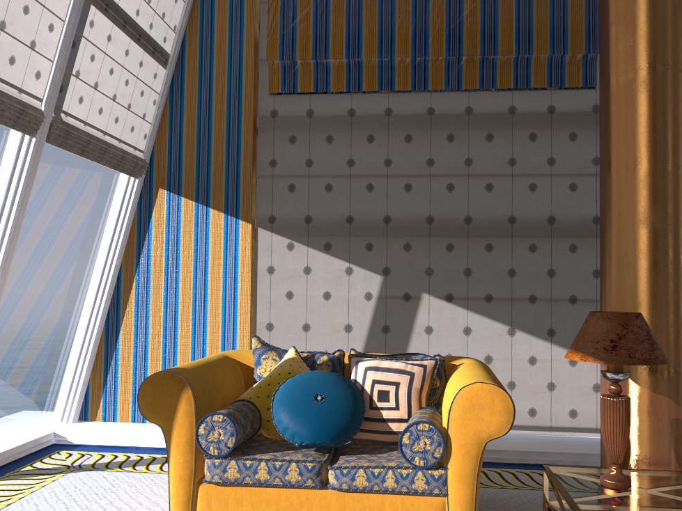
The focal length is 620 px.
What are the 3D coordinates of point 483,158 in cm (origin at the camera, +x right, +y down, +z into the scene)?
(116, -79, 504)

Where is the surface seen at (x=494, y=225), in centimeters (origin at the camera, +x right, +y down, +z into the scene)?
(125, -24, 500)

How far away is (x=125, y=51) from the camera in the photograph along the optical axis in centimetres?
459

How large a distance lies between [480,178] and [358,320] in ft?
5.02

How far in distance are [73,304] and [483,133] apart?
87.6ft

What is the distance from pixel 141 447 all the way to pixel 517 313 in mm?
3133

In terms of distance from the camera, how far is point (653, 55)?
10.4ft

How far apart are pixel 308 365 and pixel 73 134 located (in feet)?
7.38

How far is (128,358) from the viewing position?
207 inches

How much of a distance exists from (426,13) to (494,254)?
6.64 ft

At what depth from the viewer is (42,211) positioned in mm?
26901

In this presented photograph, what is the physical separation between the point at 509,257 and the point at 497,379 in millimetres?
2056

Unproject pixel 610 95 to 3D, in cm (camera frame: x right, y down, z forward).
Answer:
(146, -87, 333)

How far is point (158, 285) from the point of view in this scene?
17.3ft

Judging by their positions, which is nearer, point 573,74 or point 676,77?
point 676,77

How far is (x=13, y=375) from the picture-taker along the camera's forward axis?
26.2 m

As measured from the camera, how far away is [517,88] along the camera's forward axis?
4981 millimetres

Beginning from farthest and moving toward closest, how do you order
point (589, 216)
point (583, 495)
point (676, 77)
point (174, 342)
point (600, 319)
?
1. point (583, 495)
2. point (174, 342)
3. point (589, 216)
4. point (676, 77)
5. point (600, 319)

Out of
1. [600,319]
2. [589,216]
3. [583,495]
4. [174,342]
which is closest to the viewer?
[600,319]

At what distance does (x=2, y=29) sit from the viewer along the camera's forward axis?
3376 millimetres

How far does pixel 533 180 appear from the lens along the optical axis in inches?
196

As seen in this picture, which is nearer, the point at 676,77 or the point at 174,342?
the point at 676,77

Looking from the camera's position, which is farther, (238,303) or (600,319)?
(238,303)
